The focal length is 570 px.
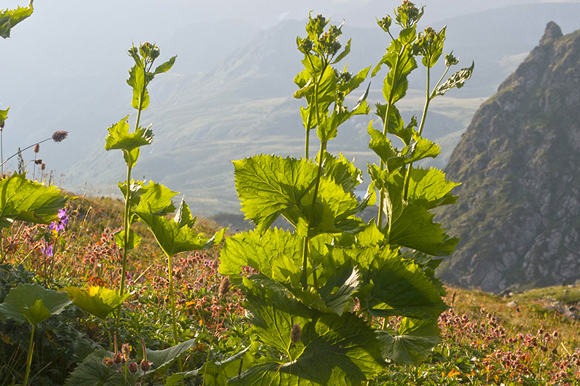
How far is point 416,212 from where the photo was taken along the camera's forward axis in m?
3.02

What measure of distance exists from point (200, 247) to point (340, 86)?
1.44m

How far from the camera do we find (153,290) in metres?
6.07

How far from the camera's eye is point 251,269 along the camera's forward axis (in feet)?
11.0

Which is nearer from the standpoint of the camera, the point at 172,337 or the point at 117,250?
the point at 172,337

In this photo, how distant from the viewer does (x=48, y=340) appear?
3978 millimetres

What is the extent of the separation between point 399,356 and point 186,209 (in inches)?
67.5

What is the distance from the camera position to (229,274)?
316 cm

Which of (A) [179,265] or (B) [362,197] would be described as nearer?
(B) [362,197]

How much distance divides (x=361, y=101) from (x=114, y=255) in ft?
14.2

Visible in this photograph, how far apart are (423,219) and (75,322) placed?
2.88m

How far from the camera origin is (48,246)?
5.62m

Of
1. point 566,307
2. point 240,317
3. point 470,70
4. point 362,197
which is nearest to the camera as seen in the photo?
point 470,70

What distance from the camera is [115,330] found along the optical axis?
4.32 metres

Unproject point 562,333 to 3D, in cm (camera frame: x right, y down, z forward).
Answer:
(521, 269, 1144)

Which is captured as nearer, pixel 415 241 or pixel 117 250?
pixel 415 241

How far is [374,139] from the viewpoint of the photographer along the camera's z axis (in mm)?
3036

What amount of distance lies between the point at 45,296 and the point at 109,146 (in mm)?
992

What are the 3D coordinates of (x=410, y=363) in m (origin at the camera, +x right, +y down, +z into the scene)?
(0.59, 0.85, 2.91)

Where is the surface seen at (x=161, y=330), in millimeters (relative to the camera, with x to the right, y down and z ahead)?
(-1088, 1163, 4800)

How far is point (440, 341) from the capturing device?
2.99 metres

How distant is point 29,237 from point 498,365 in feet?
15.8

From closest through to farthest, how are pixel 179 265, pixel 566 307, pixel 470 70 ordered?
pixel 470 70 < pixel 179 265 < pixel 566 307
